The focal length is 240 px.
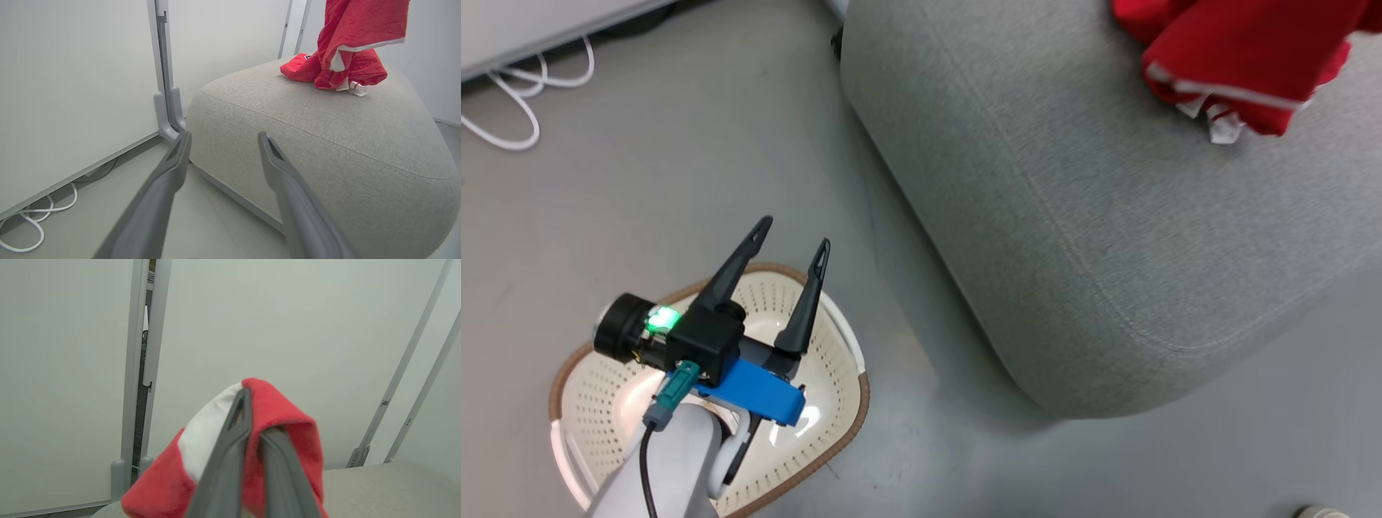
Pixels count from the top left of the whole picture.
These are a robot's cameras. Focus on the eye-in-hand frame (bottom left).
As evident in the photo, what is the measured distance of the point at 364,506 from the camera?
1.764 feet

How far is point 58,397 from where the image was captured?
0.596 meters

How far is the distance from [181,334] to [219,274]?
183 mm

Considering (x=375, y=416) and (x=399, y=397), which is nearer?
(x=399, y=397)

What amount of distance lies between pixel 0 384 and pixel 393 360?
1.326 metres

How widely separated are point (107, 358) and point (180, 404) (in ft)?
0.758

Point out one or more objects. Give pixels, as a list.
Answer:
- white band (202,436)

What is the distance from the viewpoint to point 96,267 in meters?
0.508

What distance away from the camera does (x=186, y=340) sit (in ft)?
2.093

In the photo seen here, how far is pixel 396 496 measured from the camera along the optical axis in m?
0.588

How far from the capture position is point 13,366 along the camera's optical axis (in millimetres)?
535

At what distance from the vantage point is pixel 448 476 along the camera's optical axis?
784mm

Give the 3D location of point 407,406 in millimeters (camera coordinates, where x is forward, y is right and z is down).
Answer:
(955, 790, 82)

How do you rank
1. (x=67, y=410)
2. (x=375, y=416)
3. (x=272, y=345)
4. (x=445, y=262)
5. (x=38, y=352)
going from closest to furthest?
(x=38, y=352), (x=67, y=410), (x=272, y=345), (x=445, y=262), (x=375, y=416)

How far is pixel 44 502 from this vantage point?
0.710 metres

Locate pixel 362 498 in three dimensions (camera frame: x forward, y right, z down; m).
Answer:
(0.564, 0.338, 0.285)

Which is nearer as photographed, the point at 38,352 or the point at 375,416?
the point at 38,352

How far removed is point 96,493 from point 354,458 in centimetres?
116.5
